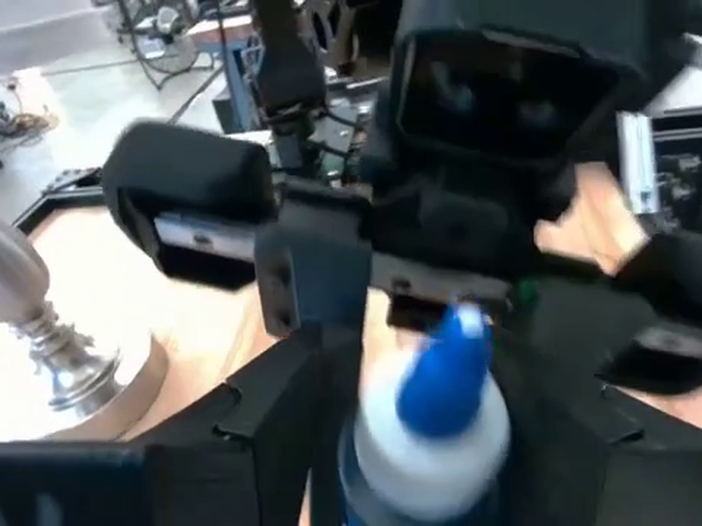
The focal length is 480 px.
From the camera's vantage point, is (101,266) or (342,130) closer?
(101,266)

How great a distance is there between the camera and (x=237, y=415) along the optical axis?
2.51 inches

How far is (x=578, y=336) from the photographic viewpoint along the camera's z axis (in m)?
0.118

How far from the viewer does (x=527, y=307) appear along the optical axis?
125 millimetres

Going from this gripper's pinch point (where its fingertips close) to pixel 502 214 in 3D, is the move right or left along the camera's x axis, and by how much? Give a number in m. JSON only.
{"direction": "right", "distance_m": 0.028}

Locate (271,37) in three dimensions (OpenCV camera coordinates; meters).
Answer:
(-0.080, -0.226, 0.476)

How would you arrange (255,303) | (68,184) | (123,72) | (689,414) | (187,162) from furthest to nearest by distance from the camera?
(123,72) > (68,184) > (255,303) > (689,414) > (187,162)

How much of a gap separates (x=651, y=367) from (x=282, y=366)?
0.441ft

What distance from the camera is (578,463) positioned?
6.6 cm

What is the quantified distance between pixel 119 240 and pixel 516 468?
606 mm

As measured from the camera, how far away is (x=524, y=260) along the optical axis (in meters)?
0.135

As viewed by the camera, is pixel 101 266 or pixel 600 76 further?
pixel 101 266

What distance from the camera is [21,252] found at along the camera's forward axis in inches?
12.16

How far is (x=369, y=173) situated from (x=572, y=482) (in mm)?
93

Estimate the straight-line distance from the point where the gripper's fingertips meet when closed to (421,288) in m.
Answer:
0.035

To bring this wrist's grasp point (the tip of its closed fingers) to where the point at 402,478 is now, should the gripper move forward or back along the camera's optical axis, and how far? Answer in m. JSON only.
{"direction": "back", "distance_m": 0.033}

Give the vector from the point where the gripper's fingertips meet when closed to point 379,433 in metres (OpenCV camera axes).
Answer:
(-0.008, 0.009, -0.030)

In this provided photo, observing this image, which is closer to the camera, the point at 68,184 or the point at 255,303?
the point at 255,303

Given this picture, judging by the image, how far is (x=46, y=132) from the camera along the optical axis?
3731mm

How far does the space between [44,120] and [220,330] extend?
4177 millimetres

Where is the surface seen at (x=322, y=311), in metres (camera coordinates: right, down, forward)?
(-0.007, 0.013, 0.122)

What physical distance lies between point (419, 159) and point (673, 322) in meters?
0.085

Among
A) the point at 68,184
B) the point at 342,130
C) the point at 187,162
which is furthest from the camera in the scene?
the point at 68,184

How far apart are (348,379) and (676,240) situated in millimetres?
96

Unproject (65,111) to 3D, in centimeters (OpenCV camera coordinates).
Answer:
(-240.3, -127.2, 402.0)

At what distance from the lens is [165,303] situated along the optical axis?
0.480m

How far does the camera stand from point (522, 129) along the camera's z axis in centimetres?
11.5
